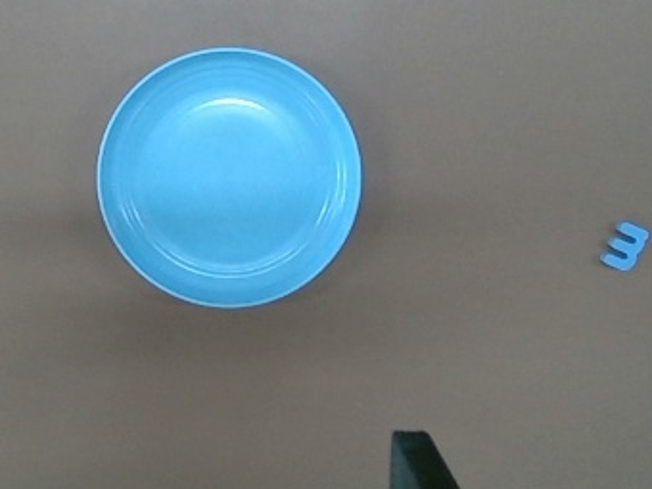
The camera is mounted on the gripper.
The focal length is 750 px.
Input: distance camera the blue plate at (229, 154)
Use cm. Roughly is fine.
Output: Looks like 57 cm.
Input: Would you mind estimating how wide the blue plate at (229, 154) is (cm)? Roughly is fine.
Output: The blue plate at (229, 154): about 20 cm.
